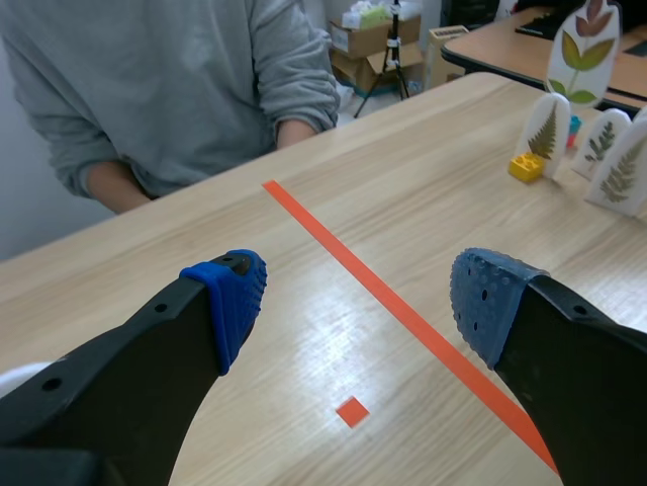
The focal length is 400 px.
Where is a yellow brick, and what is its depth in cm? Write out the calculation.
Pixel: (526, 167)
Edges: (512, 159), (542, 174)
Span in the image = sqrt((542 - 512)^2 + (174 - 159)^2) = 34 px
Real span: about 4.7 cm
Depth = focal length * real span / span in the image = 400 * 4.7 / 34 = 55.3 cm
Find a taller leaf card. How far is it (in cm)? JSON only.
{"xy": [583, 42], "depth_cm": 49.4}
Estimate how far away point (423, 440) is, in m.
0.311
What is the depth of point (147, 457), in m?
0.084
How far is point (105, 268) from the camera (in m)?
0.461
